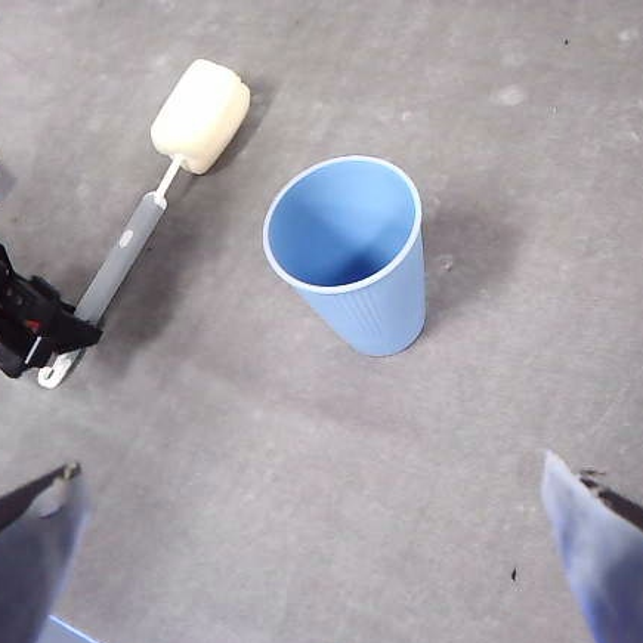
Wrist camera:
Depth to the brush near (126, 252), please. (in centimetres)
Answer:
Maybe 50.4 cm.
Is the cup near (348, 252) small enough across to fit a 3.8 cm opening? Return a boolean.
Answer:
False
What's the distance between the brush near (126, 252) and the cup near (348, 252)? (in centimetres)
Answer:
18.9 cm
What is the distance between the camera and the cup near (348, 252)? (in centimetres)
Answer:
It's roughly 41.1 cm from the lens.
